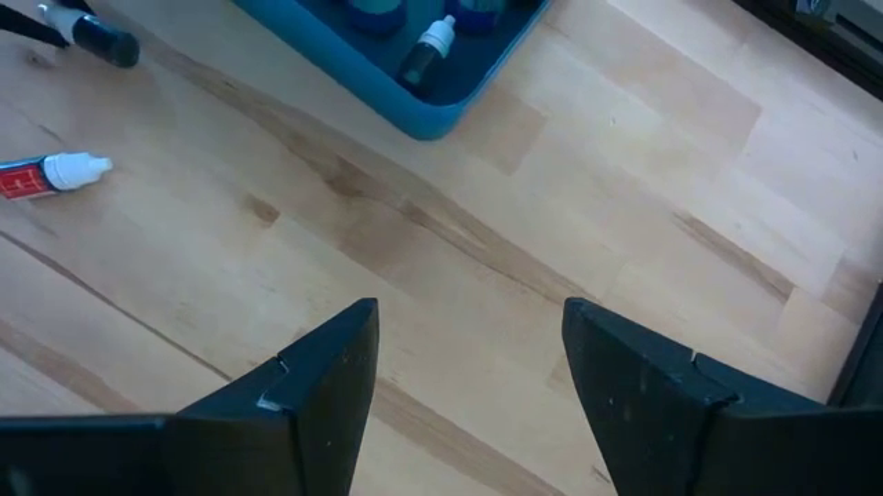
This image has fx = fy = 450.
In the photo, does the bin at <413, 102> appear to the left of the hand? Yes
